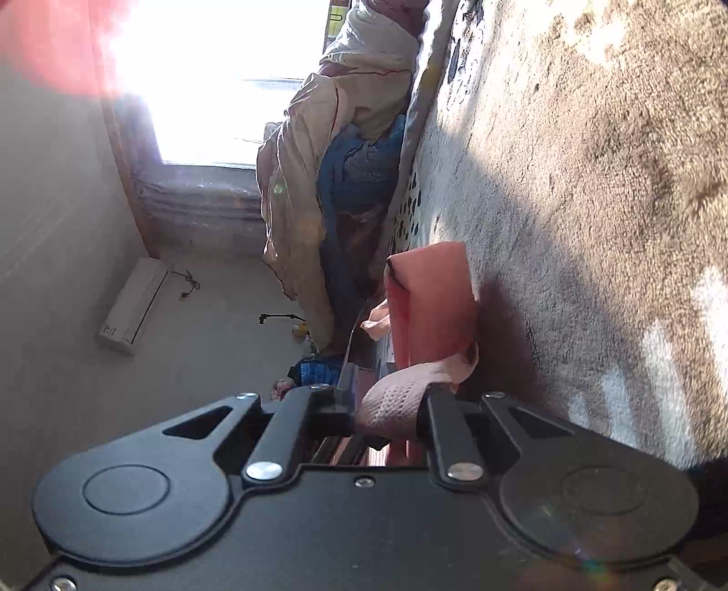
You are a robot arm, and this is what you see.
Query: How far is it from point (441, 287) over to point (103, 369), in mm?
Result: Best guess: 2750 millimetres.
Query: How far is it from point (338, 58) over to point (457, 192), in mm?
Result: Best guess: 830 millimetres.
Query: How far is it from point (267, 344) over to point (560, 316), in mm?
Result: Best guess: 2356 millimetres.
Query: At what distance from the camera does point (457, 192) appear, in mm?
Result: Its depth is about 293 millimetres.
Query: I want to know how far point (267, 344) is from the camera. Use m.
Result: It's 2.320 metres away.
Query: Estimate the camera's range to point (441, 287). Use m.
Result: Somewhere near 0.173 metres.
